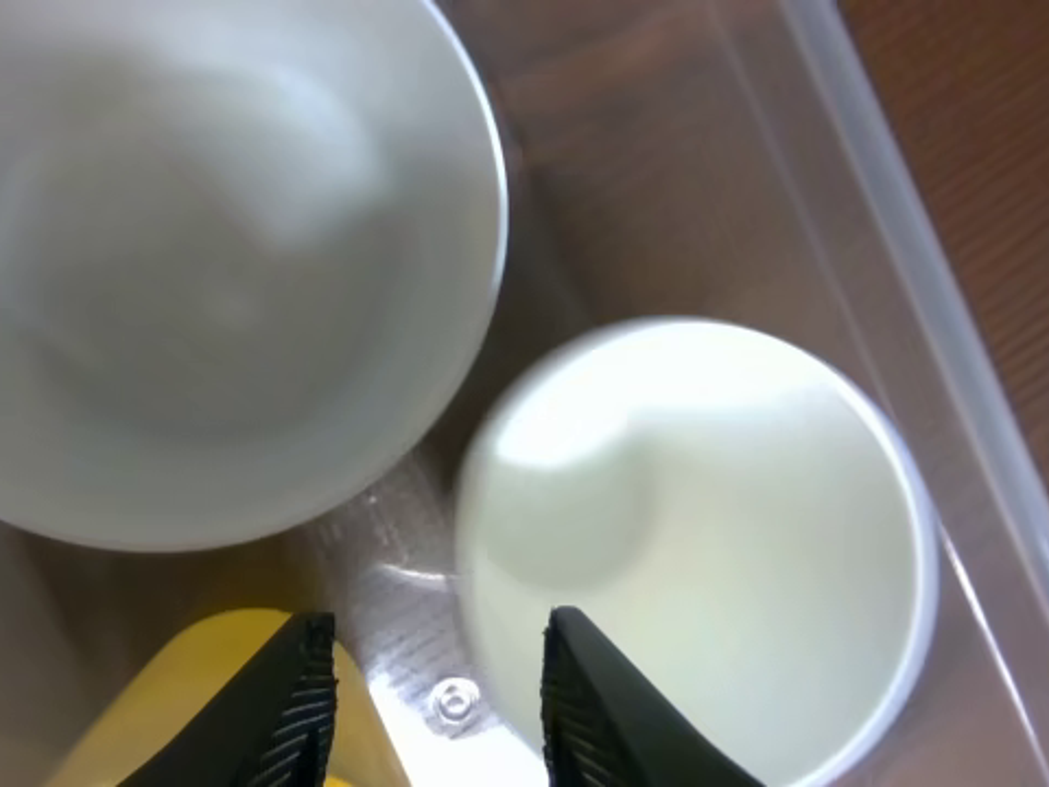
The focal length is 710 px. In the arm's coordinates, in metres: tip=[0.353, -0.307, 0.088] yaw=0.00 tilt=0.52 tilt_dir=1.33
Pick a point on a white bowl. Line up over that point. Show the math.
White bowl: pixel (143, 206)
Going straight down, the gripper lands at: (368, 539)
Offset right in the image ≈ -0.057 m
Offset up in the image ≈ 0.082 m
Image right, in the arm's axes = (cos(yaw), sin(yaw)) = (cos(0.00), sin(0.00)) = (1.000, 0.000)
Image up, in the arm's axes = (-sin(yaw), cos(yaw)) = (0.000, 1.000)
Move = offset right × image right + offset up × image up = -0.057 × (1.000, 0.000) + 0.082 × (0.000, 1.000) = (-0.057, 0.082) m
Goal = tip + move = (0.353, -0.307) + (-0.057, 0.082) = (0.296, -0.225) m
Length of the move = √((-0.057)² + 0.082²) = 0.100 m
Already lined up (within 0.02 m)? 0.100 ≥ 0.02, so no
